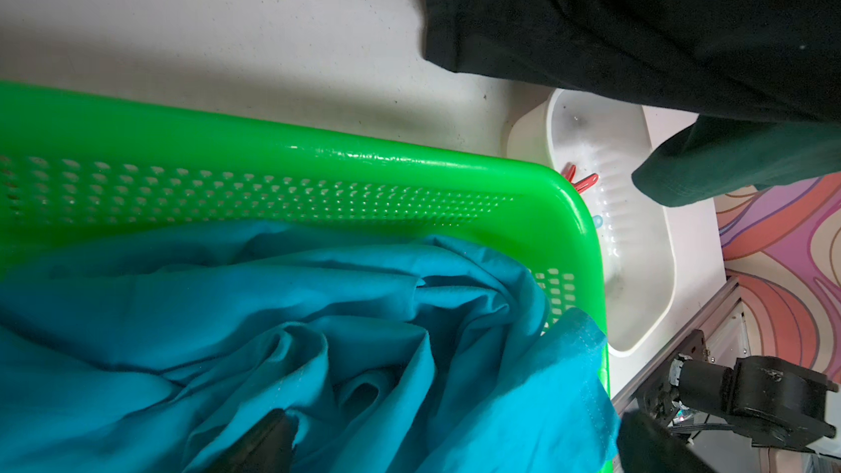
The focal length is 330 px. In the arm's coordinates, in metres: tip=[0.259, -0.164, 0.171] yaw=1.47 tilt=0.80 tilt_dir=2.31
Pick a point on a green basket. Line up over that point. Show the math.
Green basket: at (86, 166)
Where the gripper would land: (353, 362)
Offset right in the picture ≈ -0.095 m
Offset up in the picture ≈ 0.075 m
Picture right, in the arm's axes = (cos(yaw), sin(yaw)) = (cos(1.47), sin(1.47)) = (0.101, 0.995)
Picture up, in the arm's axes = (-sin(yaw), cos(yaw)) = (-0.995, 0.101)
Move = offset right * picture right + offset up * picture up = -0.095 * (0.101, 0.995) + 0.075 * (-0.995, 0.101) = (-0.084, -0.087) m
Goal = tip + move = (0.259, -0.164) + (-0.084, -0.087) = (0.175, -0.251) m
Length of the move = sqrt((-0.084)^2 + (-0.087)^2) = 0.121 m
Already lined up (within 0.02 m)? 0.121 >= 0.02, so no
